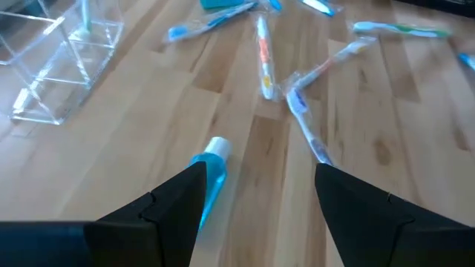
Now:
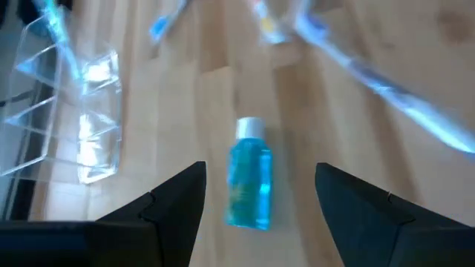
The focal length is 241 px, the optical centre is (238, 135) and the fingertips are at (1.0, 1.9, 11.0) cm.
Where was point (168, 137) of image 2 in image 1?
[134, 120]
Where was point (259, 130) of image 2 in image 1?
[225, 154]
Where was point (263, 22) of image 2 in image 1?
[265, 79]
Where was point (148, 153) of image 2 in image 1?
[107, 124]
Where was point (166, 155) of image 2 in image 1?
[125, 134]
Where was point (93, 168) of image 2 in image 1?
[34, 108]
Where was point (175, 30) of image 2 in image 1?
[189, 42]
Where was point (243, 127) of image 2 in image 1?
[214, 144]
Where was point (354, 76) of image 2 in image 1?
[313, 151]
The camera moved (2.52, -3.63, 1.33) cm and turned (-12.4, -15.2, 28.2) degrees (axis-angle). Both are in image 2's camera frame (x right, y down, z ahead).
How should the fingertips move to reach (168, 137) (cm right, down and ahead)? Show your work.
Match in image 1: (134, 120)
Lens distortion: small
With the camera's turn undone = (134, 120) rotated by (12.4, 15.2, -28.2) degrees = (193, 105)
Shift in y = 105 - 137 = -32 px
Pixels from centre = 105 - 135 = -30 px
Depth = (focal length * move down - pixels from centre * move ahead) / shift = (241 * (-3.63) - (-30) * 1.33) / (-32) = (-874.83 - (-39.9)) / (-32) = -834.93 / (-32) = 26.1 cm
Right of the camera = (x - centre x) * depth / focal length = (168 - 238) * 26.1 / 241 = -7.6 cm
Down from the camera = (y - centre y) * depth / focal length = (137 - 135) * 26.1 / 241 = 0.2 cm
Offset = (right, down, depth) - fingertips = (-7.6, 0.2, 26.1) - (1.0, 1.9, 11.0) = (-8.6, -1.7, 15.1) cm
If I closed now, would that point be between the fingertips? no
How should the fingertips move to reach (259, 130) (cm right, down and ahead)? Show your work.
Match in image 1: (225, 154)
Lens distortion: small
With the camera's turn undone = (225, 154) rotated by (12.4, 15.2, -28.2) degrees = (285, 91)
Shift in y = 91 - 130 = -39 px
Pixels from centre = 91 - 135 = -44 px
Depth = (focal length * move down - pixels from centre * move ahead) / shift = (241 * (-3.63) - (-44) * 1.33) / (-39) = (-874.83 - (-58.52)) / (-39) = -816.31 / (-39) = 20.9 cm
Right of the camera = (x - centre x) * depth / focal length = (259 - 238) * 20.9 / 241 = 1.8 cm
Down from the camera = (y - centre y) * depth / focal length = (130 - 135) * 20.9 / 241 = -0.4 cm
Offset = (right, down, depth) - fingertips = (1.8, -0.4, 20.9) - (1.0, 1.9, 11.0) = (0.8, -2.3, 9.9) cm
If I closed now, would that point be between the fingertips? no
